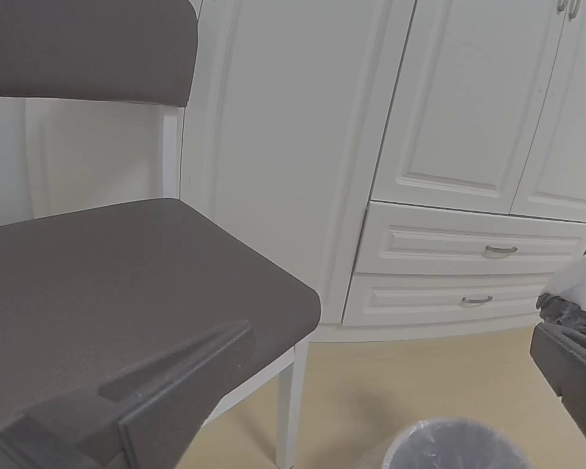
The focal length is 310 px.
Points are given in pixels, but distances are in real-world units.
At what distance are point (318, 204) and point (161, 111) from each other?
0.36 m

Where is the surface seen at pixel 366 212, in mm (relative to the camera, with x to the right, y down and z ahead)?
(161, -47, 668)

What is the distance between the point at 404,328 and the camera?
85.7cm

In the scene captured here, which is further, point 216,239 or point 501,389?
point 501,389

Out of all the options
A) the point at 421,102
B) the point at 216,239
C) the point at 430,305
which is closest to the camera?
the point at 216,239

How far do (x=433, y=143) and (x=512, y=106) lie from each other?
227 millimetres

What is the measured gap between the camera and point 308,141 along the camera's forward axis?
59.7cm

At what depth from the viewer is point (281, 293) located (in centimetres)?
36.5

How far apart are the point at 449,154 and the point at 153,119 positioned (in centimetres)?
62.5

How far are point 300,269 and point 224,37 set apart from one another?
1.696ft

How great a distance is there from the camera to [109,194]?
65.1cm

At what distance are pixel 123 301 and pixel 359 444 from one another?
1.840ft

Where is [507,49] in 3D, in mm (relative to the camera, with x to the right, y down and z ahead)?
(452, -403, 480)

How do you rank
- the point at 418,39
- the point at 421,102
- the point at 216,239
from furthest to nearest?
the point at 421,102 → the point at 418,39 → the point at 216,239

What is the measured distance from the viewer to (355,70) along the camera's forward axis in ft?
1.73

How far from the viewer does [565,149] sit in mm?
585

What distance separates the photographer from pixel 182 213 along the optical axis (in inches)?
19.93

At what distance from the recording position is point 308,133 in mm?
590

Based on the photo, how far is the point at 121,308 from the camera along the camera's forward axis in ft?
1.00

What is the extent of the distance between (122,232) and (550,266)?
1.08 meters

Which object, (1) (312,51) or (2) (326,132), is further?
(2) (326,132)

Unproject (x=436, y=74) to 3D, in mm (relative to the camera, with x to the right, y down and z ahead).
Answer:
(281, -326, 521)

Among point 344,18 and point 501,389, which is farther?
point 501,389
